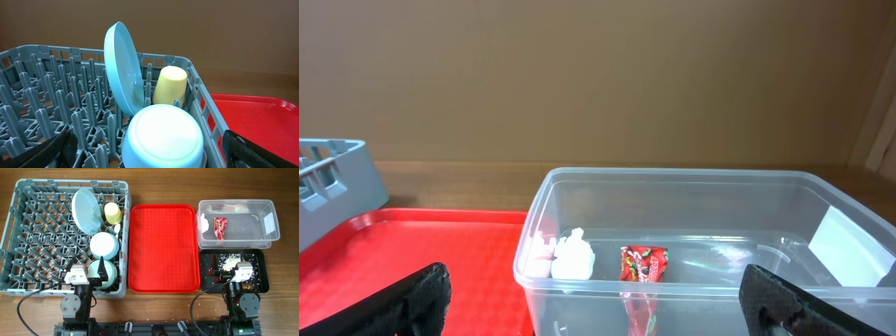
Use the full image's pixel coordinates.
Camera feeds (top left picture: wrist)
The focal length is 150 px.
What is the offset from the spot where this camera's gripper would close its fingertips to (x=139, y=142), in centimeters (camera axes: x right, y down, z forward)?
(-1.1, 3.5, 8.4)

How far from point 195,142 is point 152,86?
280mm

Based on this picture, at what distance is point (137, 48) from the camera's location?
0.598m

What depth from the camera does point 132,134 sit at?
0.614ft

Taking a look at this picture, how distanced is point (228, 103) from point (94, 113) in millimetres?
363

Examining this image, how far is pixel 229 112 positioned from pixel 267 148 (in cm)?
10.7

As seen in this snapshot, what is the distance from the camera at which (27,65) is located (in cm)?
44.7

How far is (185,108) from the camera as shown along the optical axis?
1.231 feet

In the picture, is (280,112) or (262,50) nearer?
(280,112)

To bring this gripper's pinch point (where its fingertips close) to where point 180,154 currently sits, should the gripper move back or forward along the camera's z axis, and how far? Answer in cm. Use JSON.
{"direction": "forward", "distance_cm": 7.5}

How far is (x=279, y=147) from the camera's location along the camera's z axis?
0.310m

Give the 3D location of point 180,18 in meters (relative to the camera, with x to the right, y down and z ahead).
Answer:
(0.108, -0.235, 0.539)

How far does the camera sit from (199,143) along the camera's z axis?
184 mm

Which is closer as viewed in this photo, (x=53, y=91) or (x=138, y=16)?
(x=53, y=91)

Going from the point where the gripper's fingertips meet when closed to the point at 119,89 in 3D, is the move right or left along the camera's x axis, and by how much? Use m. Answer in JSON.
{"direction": "left", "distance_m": 0.043}

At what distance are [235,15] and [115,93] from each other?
53.5cm

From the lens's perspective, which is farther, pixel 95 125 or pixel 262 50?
pixel 262 50

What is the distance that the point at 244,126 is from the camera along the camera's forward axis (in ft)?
1.167

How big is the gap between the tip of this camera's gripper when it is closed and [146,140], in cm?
9.3

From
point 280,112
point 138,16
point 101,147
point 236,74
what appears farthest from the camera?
point 236,74

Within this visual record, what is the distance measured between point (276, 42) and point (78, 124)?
0.729 metres

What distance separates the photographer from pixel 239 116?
38.4cm

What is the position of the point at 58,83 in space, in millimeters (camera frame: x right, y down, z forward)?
(-231, -2, 380)

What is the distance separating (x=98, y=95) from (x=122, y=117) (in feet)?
0.264

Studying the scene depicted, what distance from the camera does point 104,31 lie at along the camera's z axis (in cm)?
56.6

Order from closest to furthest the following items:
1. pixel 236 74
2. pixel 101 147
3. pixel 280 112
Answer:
pixel 101 147 → pixel 280 112 → pixel 236 74

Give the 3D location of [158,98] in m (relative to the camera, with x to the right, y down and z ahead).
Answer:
(0.020, 0.030, 0.340)
